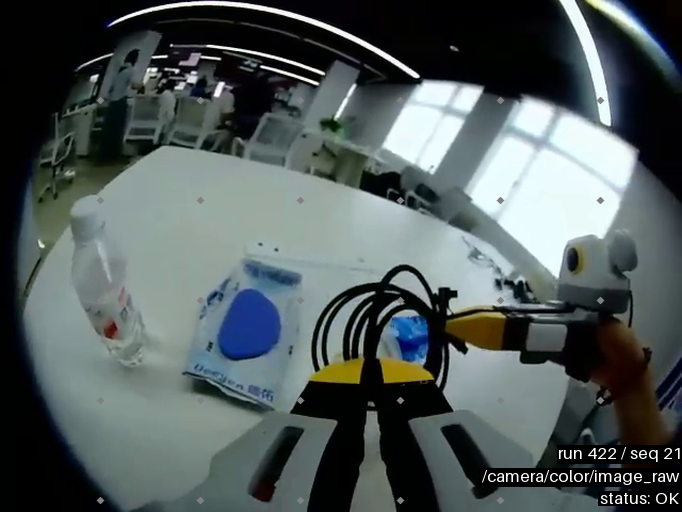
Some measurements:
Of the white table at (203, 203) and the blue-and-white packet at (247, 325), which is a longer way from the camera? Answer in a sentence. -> The white table sits farther back.
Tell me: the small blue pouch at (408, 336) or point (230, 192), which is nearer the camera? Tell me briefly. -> Looks like the small blue pouch at (408, 336).
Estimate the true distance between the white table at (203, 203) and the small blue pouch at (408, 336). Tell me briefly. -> ~51 cm
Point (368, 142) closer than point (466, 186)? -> No.
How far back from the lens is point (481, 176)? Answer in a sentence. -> Its depth is about 243 cm.
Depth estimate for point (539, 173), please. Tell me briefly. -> Approximately 180 cm.
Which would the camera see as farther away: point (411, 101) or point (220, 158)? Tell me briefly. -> Point (411, 101), by depth.
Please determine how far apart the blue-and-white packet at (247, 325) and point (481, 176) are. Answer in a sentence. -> They're about 296 cm apart.
